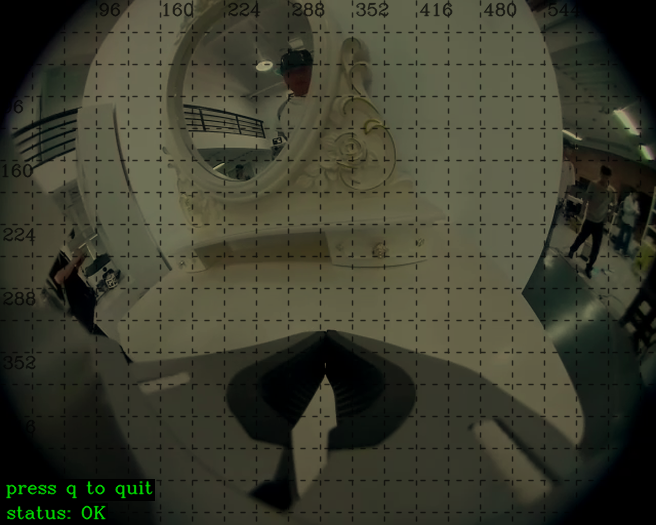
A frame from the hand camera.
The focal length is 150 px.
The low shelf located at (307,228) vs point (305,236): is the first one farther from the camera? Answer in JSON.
{"value": false}
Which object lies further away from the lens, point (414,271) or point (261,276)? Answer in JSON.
{"value": "point (261,276)"}
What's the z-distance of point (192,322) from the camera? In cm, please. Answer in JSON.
{"value_cm": 22.6}
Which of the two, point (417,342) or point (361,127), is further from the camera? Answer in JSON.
{"value": "point (361,127)"}
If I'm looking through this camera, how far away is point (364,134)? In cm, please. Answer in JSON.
{"value_cm": 23.8}
